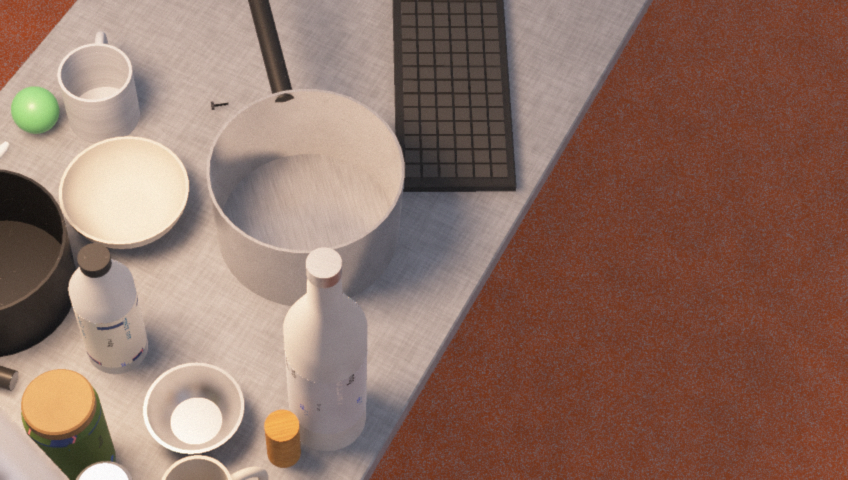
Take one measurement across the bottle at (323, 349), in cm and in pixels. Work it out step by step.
Physical span ≈ 7.3 cm
Endpoints: (285, 349), (366, 349)
Apparent span = 366 − 285 = 81 px
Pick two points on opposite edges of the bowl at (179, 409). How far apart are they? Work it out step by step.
Physical span ≈ 9.6 cm
Endpoints: (144, 409), (243, 409)
Apparent span = 243 − 144 = 99 px
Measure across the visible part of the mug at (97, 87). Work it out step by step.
Physical span ≈ 10.2 cm
Endpoints: (87, 45), (110, 137)
Apparent span = √((110 − 87)² + (137 − 45)²) = 95 px
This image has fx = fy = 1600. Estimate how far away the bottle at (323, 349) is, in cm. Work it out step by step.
Depth = focal length × physical span ÷ apparent span = 1600 × 7.3 ÷ 81 = 144.2 cm
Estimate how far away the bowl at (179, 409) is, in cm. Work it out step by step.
Depth = focal length × physical span ÷ apparent span = 1600 × 9.6 ÷ 99 = 155.2 cm
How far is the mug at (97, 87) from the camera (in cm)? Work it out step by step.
Depth = focal length × physical span ÷ apparent span = 1600 × 10.2 ÷ 95 = 171.8 cm
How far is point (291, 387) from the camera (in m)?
1.505
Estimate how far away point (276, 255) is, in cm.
157.9
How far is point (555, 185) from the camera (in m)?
2.679
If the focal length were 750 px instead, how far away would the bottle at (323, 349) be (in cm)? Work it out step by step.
Depth = focal length × physical span ÷ apparent span = 750 × 7.3 ÷ 81 = 67.6 cm
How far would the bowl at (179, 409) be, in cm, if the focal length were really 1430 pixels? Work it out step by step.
Depth = focal length × physical span ÷ apparent span = 1430 × 9.6 ÷ 99 = 138.7 cm
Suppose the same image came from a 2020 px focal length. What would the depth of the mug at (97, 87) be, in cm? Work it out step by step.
Depth = focal length × physical span ÷ apparent span = 2020 × 10.2 ÷ 95 = 216.9 cm
